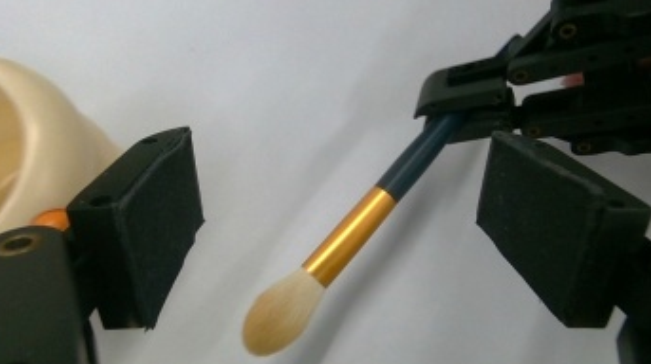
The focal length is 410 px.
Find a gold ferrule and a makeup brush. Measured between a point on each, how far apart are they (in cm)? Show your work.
Gold ferrule: pixel (327, 262), depth ≈ 16.1 cm
Makeup brush: pixel (281, 309), depth ≈ 15.4 cm
Difference across the image ≈ 2.4 cm
Depth difference = 16.1 - 15.4 = 0.7 cm
Distance = √(difference across the image² + depth difference²) = √(2.4² + 0.7²) = 2.5 cm
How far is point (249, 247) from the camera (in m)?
0.232
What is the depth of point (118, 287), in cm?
8.0
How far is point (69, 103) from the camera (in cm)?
16.0
